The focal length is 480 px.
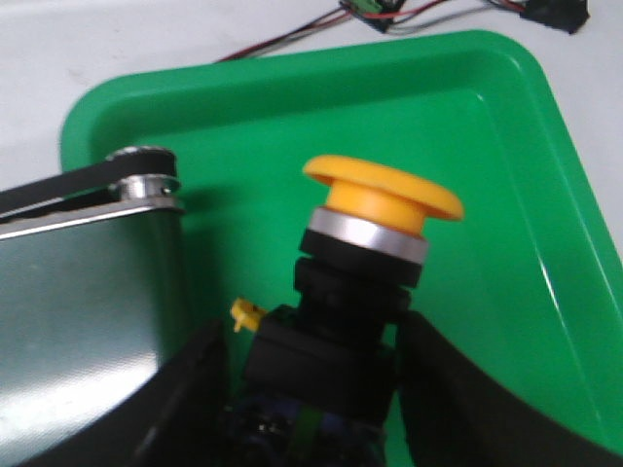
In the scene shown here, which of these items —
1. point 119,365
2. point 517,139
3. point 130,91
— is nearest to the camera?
point 119,365

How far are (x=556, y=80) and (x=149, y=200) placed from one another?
0.910 feet

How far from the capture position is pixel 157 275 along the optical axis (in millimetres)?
184

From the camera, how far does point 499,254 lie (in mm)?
278

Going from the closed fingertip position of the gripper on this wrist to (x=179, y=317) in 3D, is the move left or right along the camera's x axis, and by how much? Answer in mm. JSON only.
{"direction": "left", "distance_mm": 52}

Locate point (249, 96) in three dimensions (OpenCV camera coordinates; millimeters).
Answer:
(-32, -69, 263)

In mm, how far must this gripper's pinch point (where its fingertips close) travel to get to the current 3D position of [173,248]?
95

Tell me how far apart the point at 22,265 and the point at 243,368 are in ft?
0.424

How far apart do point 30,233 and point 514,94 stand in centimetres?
26.3

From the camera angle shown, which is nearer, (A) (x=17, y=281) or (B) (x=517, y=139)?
(A) (x=17, y=281)

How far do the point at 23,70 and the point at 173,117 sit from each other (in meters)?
0.094

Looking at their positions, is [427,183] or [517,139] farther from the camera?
[517,139]

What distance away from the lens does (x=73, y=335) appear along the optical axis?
0.173m

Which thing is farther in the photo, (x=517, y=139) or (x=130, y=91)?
(x=517, y=139)

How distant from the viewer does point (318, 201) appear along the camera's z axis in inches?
10.73

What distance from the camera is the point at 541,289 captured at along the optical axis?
27.5 centimetres

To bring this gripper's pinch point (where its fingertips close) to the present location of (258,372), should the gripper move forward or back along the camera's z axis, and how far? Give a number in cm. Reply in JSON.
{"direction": "back", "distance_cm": 3.0}

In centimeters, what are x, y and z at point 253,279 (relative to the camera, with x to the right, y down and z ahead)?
(-2.9, 3.0, 25.3)

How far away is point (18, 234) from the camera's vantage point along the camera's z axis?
0.180 metres

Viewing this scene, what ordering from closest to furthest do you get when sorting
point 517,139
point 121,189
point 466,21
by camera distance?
1. point 121,189
2. point 517,139
3. point 466,21

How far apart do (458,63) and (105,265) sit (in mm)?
226

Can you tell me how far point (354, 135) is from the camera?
0.944 feet

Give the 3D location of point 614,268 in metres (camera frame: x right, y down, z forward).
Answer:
(0.159, 0.024, 0.251)

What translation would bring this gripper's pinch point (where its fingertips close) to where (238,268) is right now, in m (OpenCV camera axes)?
(-0.040, -0.008, 0.137)

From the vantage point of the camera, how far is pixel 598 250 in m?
0.253

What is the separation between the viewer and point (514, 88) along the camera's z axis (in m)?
0.287

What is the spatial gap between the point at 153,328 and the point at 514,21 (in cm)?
30.7
